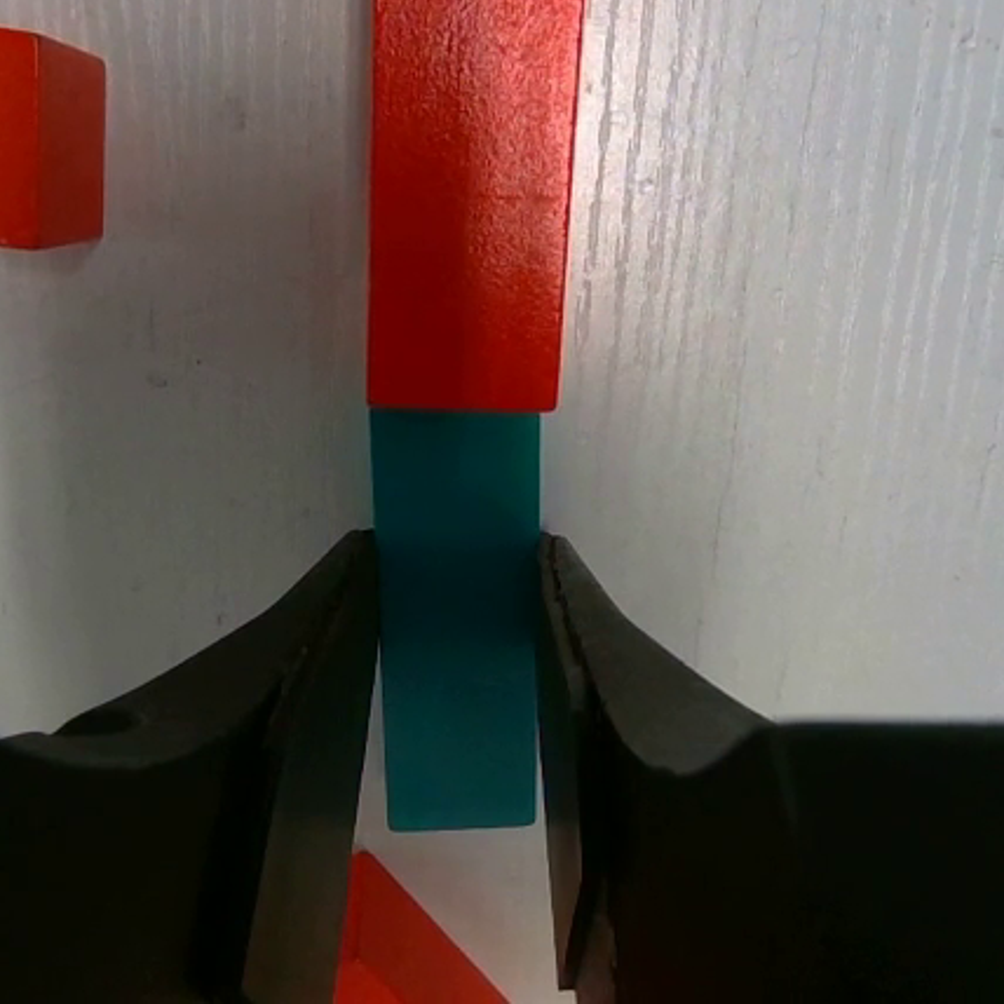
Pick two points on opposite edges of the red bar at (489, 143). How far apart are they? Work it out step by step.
Real size: about 2.4 cm
Edge pixels: (374, 142), (571, 145)
Size in pixels = sqrt((571 - 374)^2 + (145 - 142)^2) = 197 px
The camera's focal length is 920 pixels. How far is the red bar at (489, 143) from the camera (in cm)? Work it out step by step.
Distance = focal length * real size / size in pixels = 920 * 2.4 / 197 = 11.2 cm
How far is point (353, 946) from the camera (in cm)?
14.7
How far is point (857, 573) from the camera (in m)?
0.159
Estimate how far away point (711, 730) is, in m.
0.075
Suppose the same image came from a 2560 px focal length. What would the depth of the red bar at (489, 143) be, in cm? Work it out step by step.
Distance = focal length * real size / size in pixels = 2560 * 2.4 / 197 = 31.2 cm
